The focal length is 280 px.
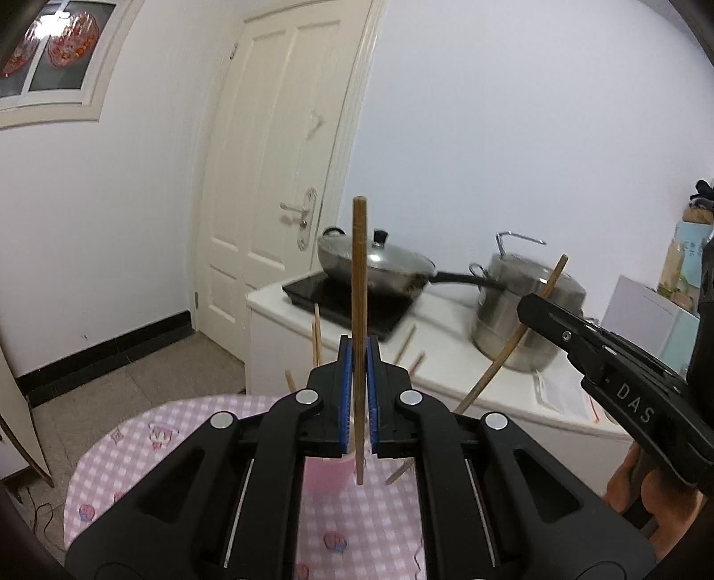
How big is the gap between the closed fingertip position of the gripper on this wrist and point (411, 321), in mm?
601

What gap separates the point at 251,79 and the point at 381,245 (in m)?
1.16

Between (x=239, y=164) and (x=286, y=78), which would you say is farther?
(x=239, y=164)

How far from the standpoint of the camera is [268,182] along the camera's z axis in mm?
1134

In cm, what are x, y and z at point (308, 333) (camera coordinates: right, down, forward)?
(-10.8, 12.2, 56.5)

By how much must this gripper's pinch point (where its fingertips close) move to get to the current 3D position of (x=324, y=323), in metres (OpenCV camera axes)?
(-0.077, 0.072, 0.472)

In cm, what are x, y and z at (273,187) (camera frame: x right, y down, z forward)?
(-37.7, -38.3, 112.9)

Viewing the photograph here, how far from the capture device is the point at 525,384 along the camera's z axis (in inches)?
19.64

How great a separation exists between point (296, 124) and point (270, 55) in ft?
1.64

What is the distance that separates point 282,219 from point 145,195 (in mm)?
826

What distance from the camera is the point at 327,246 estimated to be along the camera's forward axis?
0.69m

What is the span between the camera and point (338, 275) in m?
0.66

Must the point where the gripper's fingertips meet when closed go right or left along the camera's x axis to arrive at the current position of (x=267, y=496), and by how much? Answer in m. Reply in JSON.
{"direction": "left", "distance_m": 0.019}

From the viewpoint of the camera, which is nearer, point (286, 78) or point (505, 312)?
point (505, 312)

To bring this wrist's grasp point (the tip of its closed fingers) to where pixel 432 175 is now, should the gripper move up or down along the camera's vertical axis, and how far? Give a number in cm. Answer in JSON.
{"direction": "up", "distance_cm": 36.7}

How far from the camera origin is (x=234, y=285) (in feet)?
4.46

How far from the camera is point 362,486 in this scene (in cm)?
30.3

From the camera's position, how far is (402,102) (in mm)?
838

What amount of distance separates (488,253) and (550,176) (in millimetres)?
348

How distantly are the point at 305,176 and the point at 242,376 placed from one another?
109.3 cm

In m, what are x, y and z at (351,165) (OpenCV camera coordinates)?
(-0.028, -0.405, 0.966)

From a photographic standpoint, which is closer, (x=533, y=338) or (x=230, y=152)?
(x=533, y=338)

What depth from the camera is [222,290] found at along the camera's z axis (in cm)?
140.7

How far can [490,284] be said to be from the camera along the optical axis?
1.645 ft

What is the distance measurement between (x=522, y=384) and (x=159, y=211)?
5.679ft

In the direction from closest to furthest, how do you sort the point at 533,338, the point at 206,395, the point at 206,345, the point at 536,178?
1. the point at 533,338
2. the point at 536,178
3. the point at 206,395
4. the point at 206,345

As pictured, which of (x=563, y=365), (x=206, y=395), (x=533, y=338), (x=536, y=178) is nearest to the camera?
(x=533, y=338)
